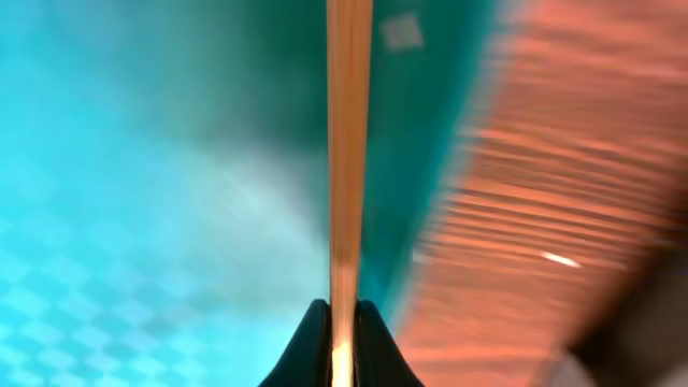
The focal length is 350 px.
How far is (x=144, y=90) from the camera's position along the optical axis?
0.273ft

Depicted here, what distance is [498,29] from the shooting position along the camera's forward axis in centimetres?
7.9

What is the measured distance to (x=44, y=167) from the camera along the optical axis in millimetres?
94

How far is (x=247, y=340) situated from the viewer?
0.445ft

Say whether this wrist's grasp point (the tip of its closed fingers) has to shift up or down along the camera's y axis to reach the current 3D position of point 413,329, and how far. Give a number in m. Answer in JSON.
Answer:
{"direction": "down", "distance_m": 0.019}

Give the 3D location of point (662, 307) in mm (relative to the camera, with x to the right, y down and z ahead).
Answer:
(105, 38, 113)

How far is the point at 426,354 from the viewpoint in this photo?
14.6cm

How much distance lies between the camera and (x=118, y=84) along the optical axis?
82 millimetres

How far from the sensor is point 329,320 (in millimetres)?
79

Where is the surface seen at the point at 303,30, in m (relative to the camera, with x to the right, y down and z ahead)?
(-0.008, -0.036, 0.077)

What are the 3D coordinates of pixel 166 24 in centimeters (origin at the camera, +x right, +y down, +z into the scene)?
(-3.8, -3.7, 7.5)

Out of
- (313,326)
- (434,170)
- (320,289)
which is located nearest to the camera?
(313,326)

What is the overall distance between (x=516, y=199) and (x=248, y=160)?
79 mm

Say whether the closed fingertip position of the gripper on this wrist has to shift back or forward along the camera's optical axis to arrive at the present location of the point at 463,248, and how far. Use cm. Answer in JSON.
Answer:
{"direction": "forward", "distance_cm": 2.0}

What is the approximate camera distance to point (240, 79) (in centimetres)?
8.2

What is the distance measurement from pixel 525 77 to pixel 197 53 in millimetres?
78

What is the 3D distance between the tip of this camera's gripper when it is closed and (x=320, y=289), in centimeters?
2.7

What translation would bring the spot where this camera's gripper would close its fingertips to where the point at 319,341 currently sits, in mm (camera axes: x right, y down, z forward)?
(-4, -5, -26)

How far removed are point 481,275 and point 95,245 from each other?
0.128 metres

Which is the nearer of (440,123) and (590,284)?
(440,123)

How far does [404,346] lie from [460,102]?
103 millimetres

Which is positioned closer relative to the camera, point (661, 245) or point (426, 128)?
point (426, 128)

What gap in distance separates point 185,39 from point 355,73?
0.039 metres

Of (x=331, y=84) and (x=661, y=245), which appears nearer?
(x=331, y=84)

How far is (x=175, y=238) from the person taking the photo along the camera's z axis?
108mm

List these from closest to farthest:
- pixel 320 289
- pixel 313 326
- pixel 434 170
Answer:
pixel 313 326, pixel 434 170, pixel 320 289
